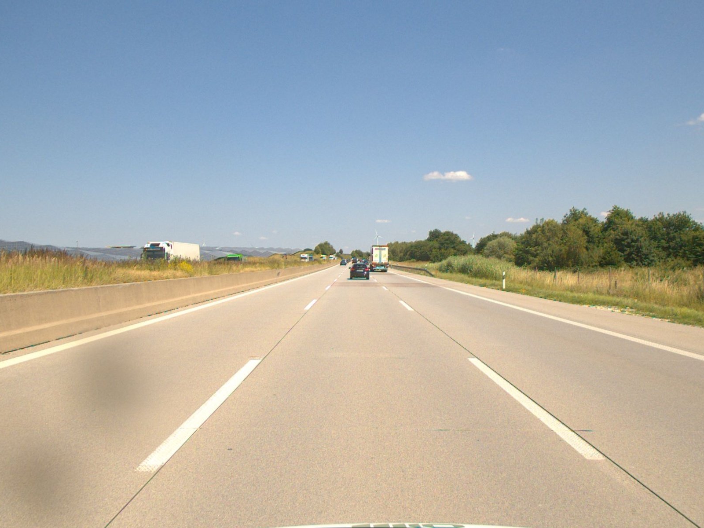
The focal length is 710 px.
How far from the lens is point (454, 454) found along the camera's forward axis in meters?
5.72

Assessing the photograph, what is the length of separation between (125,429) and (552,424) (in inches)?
158

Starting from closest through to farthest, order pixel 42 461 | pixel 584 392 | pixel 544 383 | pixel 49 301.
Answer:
pixel 42 461, pixel 584 392, pixel 544 383, pixel 49 301

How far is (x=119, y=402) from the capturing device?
775 cm

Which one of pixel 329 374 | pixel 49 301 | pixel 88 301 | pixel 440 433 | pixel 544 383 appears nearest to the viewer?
pixel 440 433

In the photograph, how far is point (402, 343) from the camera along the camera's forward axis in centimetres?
1364

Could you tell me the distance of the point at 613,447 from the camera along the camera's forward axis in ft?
19.5

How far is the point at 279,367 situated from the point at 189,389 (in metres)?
2.08

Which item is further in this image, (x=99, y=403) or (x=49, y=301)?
(x=49, y=301)

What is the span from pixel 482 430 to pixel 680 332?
11.5 m

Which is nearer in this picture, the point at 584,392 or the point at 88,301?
the point at 584,392

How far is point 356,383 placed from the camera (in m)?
9.12

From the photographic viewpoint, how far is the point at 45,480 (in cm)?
504

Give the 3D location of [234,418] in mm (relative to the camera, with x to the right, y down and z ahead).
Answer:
(-1147, 1442, 6998)

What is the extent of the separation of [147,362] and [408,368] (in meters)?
3.92

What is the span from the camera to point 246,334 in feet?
49.8

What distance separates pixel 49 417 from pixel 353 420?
9.80ft

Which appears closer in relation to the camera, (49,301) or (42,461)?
(42,461)

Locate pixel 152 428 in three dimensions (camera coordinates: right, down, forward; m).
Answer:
(-1.85, 1.46, 6.66)

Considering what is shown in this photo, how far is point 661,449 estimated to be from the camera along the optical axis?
6.02 metres

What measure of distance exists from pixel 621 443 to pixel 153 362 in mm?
7126

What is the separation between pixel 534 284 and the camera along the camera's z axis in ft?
141

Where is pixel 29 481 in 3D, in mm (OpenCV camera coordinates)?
(-2244, 1442, 5016)
